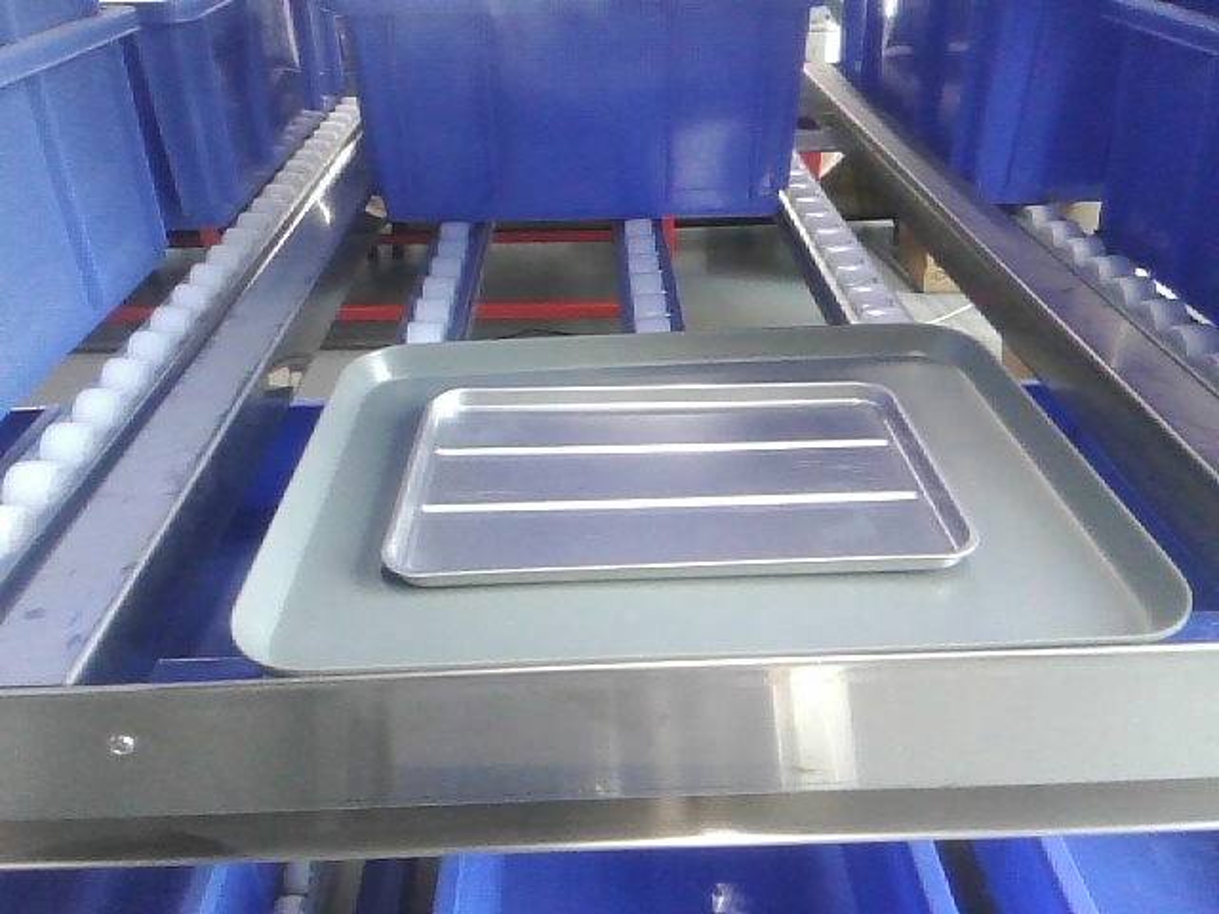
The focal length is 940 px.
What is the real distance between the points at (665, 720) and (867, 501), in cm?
14.2
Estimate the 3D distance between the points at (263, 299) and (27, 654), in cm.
30.2
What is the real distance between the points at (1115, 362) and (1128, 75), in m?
0.282
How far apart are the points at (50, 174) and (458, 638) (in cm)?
41.2
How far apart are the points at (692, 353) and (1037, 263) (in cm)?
24.0
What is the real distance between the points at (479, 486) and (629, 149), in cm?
40.3
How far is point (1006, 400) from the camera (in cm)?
47.1
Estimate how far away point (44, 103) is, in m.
0.534
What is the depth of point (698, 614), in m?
0.353
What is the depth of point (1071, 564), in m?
0.374
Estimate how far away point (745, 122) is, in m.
0.716
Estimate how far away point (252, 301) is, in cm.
57.4
